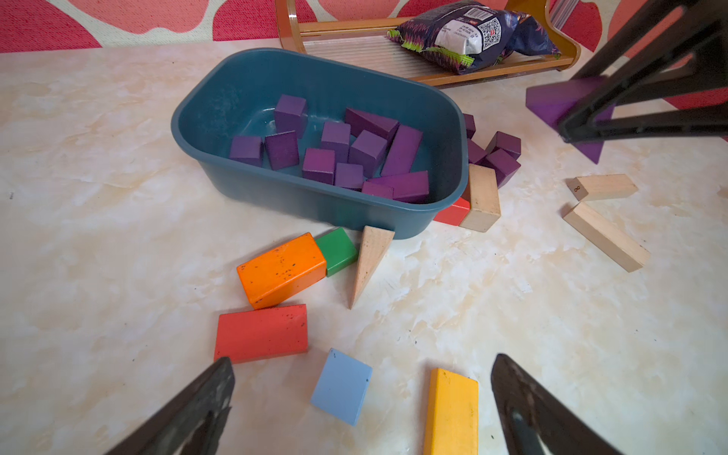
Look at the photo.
**Is my hand nearer to the light-blue block at [342, 385] or to the yellow block at [452, 413]?**
light-blue block

